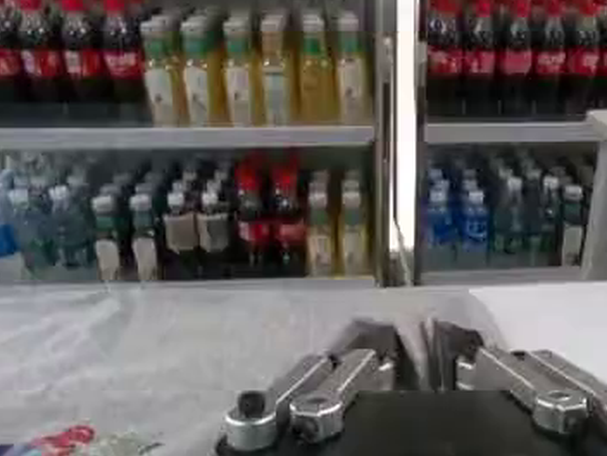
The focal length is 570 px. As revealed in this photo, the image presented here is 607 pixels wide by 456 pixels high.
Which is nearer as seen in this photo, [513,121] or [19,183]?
[513,121]

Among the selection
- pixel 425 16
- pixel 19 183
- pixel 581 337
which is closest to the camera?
pixel 581 337

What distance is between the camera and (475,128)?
1080 mm

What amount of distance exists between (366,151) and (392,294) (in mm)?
954

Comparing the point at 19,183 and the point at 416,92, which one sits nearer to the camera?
the point at 416,92

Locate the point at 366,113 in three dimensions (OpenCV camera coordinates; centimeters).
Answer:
(12.6, -22.5, 111.8)

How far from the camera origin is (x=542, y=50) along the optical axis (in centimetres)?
105.3

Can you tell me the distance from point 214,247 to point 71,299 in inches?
31.45

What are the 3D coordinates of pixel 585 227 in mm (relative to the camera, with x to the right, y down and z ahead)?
(614, -1, 1163)

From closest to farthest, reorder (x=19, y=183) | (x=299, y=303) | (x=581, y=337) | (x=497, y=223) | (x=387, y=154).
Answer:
(x=581, y=337) → (x=299, y=303) → (x=387, y=154) → (x=497, y=223) → (x=19, y=183)

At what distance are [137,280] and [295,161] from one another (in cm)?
41.8

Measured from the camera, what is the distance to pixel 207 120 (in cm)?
114.8

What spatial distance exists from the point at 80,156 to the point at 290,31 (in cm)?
59.7

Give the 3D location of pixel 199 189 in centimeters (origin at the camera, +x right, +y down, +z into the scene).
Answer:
(-21.6, -8.3, 127.6)

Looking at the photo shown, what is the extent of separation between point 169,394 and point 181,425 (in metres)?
0.027

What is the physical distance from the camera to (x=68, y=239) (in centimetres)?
125.5

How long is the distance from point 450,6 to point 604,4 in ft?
1.180

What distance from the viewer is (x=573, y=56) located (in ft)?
3.438

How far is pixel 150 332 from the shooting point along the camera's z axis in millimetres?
399

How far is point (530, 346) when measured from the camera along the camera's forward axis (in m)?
0.350

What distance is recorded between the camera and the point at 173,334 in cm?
39.5

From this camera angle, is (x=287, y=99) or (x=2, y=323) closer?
(x=2, y=323)

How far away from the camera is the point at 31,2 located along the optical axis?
3.726 feet
